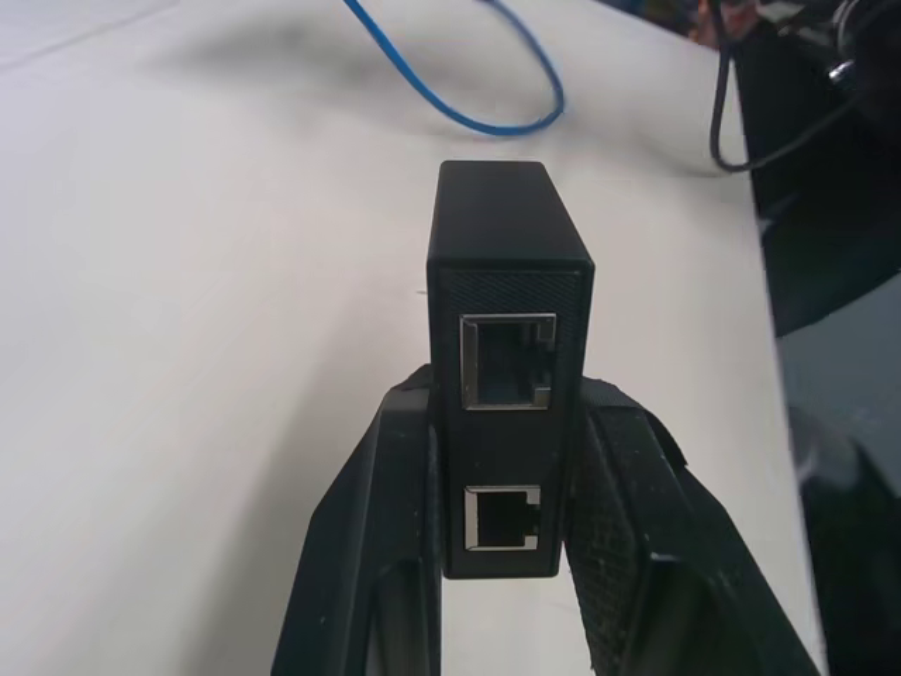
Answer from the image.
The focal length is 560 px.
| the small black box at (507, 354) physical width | 0.8 inches |
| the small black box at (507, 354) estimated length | 2.9 inches |
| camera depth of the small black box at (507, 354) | 2.8 inches |
